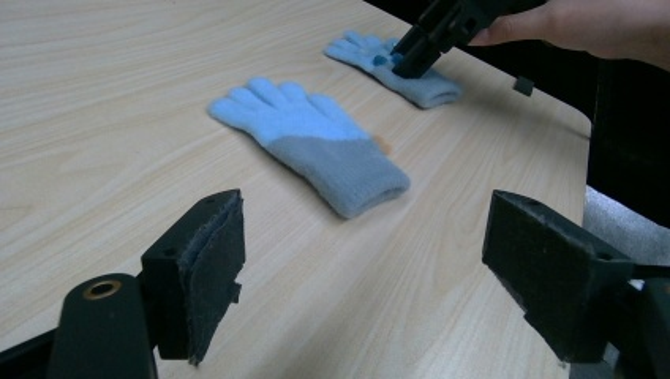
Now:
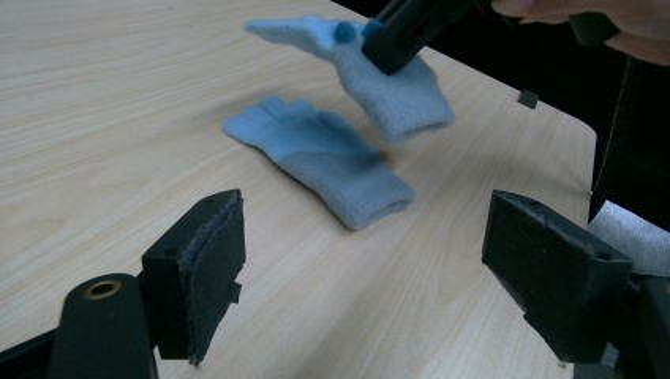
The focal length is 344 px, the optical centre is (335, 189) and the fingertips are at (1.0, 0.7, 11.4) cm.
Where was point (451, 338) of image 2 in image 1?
[446, 331]
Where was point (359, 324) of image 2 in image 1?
[351, 318]
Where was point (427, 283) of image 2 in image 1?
[422, 274]
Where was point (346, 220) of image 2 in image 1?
[338, 208]
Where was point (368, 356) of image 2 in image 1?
[361, 351]
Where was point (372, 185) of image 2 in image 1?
[365, 172]
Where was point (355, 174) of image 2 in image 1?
[348, 160]
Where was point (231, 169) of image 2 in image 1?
[216, 154]
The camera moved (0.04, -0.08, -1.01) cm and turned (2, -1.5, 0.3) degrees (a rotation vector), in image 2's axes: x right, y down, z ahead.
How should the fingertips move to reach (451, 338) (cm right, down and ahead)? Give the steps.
Match in image 1: (446, 331)
Lens distortion: small
Without the rotation = (446, 331) rotated by (-2, 1.5, -0.3) degrees = (459, 346)
Parallax in x = 459 - 451 = 8 px, too small to triangulate
Depth ≈ 16.5 cm
Right of the camera = (x - centre x) * depth / focal length = (451 - 335) * 16.5 / 344 = 5.6 cm
Down from the camera = (y - centre y) * depth / focal length = (338 - 189) * 16.5 / 344 = 7.1 cm
Offset = (right, down, depth) - fingertips = (5.6, 7.1, 16.5) - (1.0, 0.7, 11.4) = (4.6, 6.4, 5.1) cm
Between the fingers? no
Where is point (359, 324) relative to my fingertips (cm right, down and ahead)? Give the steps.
Match in image 1: (351, 318)
Lens distortion: small
Without the rotation = (351, 318) rotated by (-2, 1.5, -0.3) degrees = (361, 332)
Parallax in y = 332 - 324 = 8 px, too small to triangulate
Depth ≈ 15.9 cm
Right of the camera = (x - centre x) * depth / focal length = (359 - 335) * 15.9 / 344 = 1.1 cm
Down from the camera = (y - centre y) * depth / focal length = (324 - 189) * 15.9 / 344 = 6.2 cm
Offset = (right, down, depth) - fingertips = (1.1, 6.2, 15.9) - (1.0, 0.7, 11.4) = (0.1, 5.5, 4.5) cm
Between the fingers? no
